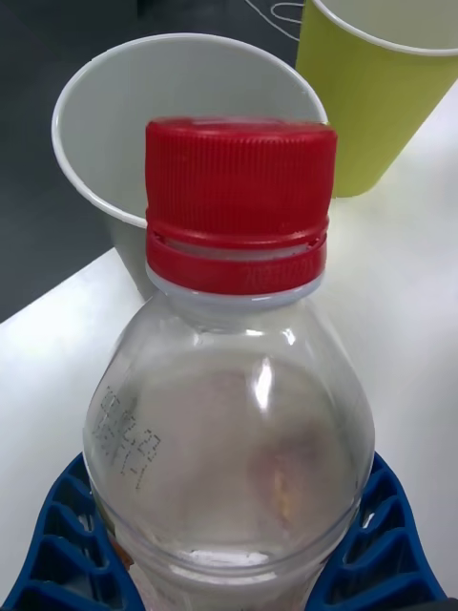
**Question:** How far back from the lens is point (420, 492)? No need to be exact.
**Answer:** 16 inches

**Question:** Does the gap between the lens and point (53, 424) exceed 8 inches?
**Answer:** yes

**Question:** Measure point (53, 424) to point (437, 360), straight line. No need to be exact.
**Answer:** 18 inches

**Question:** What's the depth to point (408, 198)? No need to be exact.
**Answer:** 23 inches

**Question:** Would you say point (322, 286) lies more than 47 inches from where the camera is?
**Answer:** no

